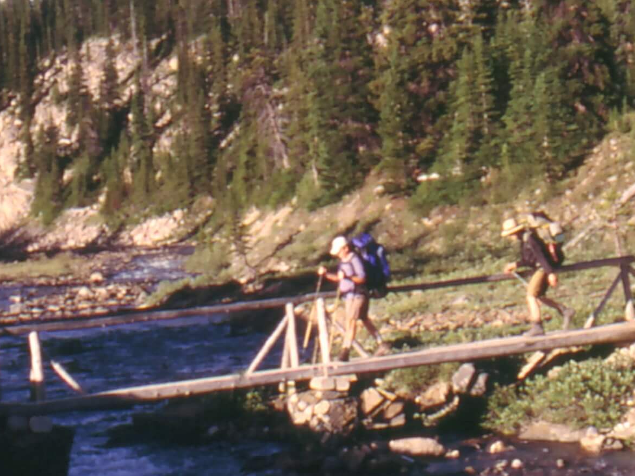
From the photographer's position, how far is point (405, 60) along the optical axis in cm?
4664

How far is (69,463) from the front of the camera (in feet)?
56.8

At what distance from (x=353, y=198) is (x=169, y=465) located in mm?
31579

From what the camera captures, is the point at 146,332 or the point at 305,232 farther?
the point at 305,232

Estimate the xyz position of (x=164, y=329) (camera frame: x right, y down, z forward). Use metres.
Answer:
(-4.95, 2.95, 34.03)

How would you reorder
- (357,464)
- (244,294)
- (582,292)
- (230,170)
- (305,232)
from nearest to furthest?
(357,464)
(582,292)
(244,294)
(305,232)
(230,170)

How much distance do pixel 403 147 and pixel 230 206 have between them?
23.1 m

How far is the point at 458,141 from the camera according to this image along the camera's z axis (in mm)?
43047

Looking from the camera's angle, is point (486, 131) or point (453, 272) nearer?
point (453, 272)

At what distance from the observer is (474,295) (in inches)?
1081

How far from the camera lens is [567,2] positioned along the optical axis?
42792 mm

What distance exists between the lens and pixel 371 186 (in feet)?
160

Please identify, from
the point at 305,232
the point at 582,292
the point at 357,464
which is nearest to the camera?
the point at 357,464

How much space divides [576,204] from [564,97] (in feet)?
16.5

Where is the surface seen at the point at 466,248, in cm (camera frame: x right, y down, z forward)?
(535, 40, 3833)

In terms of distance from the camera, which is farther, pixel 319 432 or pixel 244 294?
pixel 244 294

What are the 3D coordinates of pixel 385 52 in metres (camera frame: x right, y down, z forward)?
(3.11, -8.46, 49.32)

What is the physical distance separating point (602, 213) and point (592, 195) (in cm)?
334

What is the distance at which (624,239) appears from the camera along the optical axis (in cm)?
3070

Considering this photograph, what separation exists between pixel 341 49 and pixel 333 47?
1.23 feet

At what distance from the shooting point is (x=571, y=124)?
40284 mm

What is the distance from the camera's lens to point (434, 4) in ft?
157

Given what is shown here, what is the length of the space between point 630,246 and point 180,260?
36.0 metres
